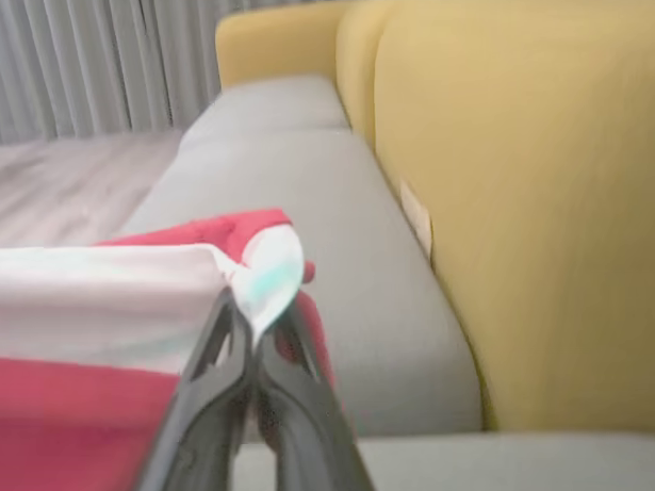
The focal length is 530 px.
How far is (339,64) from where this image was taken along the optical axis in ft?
7.718

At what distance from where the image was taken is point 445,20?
930 millimetres

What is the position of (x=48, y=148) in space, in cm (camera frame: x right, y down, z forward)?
(-187.4, -65.8, 331.7)

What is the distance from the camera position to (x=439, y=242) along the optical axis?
2.706ft

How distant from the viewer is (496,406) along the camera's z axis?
2.030ft

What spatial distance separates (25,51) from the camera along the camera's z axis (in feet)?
10.992

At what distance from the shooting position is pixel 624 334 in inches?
19.47

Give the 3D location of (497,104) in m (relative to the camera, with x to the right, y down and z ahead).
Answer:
(0.178, -0.149, 0.590)

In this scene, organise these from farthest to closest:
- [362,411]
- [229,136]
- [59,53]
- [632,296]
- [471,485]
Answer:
[59,53] → [229,136] → [362,411] → [632,296] → [471,485]

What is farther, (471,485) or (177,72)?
(177,72)

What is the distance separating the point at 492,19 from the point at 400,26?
549 millimetres

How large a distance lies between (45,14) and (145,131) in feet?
3.252

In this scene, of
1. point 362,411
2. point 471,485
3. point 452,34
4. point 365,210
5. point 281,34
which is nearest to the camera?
point 471,485

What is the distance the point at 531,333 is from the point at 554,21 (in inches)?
12.77

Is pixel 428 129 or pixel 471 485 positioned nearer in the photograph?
pixel 471 485

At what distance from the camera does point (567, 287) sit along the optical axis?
494 millimetres

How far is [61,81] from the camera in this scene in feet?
11.323

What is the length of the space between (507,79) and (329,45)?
220.2 centimetres

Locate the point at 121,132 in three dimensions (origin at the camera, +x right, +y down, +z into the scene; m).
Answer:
(-1.459, -0.807, 3.585)

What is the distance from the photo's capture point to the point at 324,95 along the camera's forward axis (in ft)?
6.989

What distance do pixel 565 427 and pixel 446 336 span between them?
0.154 m

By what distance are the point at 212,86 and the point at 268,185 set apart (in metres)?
2.759

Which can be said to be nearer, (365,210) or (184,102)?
(365,210)
